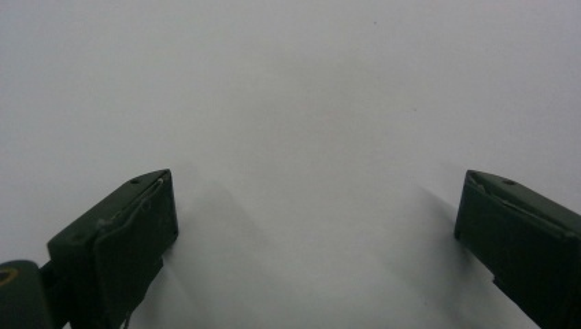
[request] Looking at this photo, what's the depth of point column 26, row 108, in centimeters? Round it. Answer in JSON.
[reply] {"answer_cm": 12}
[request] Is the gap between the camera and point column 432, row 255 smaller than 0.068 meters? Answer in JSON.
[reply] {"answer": false}
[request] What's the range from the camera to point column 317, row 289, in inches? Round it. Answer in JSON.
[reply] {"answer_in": 4}
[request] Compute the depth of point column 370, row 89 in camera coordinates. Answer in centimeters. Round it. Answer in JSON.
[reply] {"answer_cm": 13}
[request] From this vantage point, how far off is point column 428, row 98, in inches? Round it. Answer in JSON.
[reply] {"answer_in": 5}
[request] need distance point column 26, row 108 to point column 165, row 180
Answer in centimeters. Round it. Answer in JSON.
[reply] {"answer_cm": 9}
